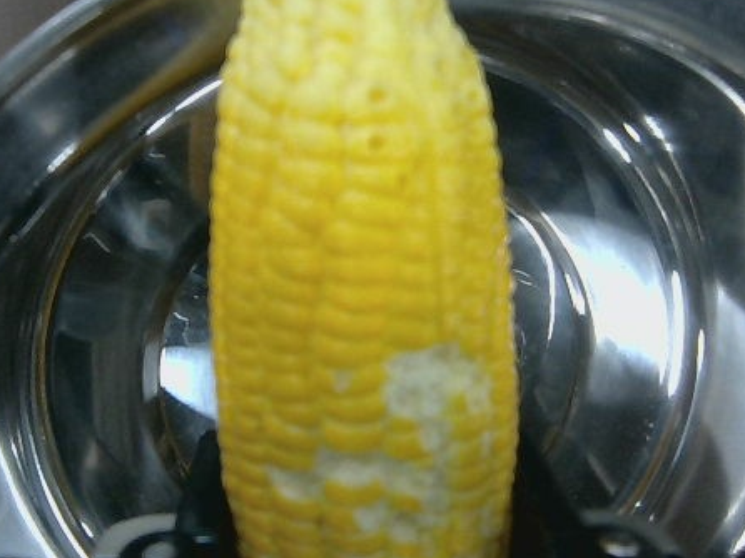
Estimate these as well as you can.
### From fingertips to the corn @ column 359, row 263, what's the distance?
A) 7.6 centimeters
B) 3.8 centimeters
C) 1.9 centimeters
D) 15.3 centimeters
A

